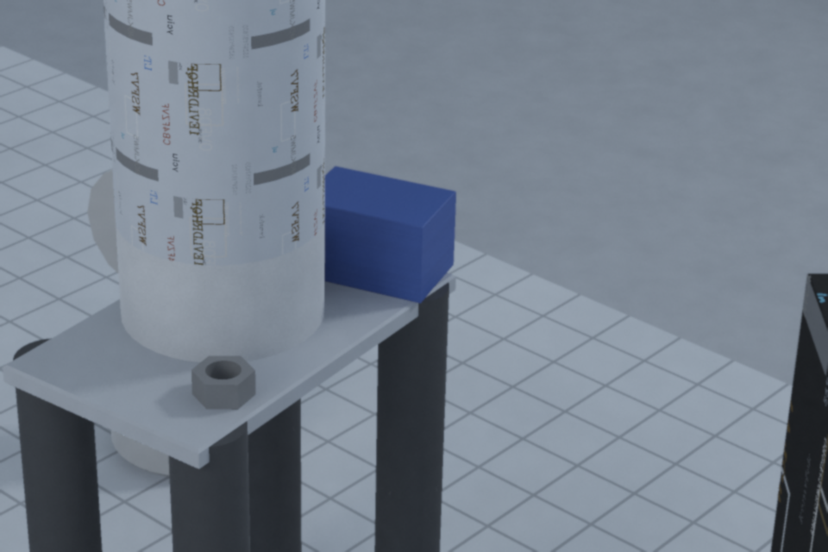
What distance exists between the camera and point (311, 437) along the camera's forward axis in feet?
3.321

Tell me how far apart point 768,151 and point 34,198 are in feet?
6.673

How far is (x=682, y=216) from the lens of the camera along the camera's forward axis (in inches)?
114.67

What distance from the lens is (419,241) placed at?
0.754 meters

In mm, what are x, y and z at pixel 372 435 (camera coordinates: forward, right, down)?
(1015, -21, 80)

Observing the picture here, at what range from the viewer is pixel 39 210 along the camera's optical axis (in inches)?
48.05

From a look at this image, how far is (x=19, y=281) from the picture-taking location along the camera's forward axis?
1.144 m

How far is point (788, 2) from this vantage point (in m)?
3.664

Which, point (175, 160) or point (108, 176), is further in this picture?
point (108, 176)

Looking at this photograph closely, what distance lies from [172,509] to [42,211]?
0.549m

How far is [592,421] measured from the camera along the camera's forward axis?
1.031 metres

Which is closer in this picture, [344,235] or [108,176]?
[344,235]

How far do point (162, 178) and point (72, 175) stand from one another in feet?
1.916

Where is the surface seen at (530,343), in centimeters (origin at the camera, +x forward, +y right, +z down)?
(109.7, 6.3, 3.7)

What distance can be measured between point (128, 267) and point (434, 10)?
114.27 inches

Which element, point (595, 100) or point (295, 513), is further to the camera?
point (595, 100)

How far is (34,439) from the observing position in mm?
731
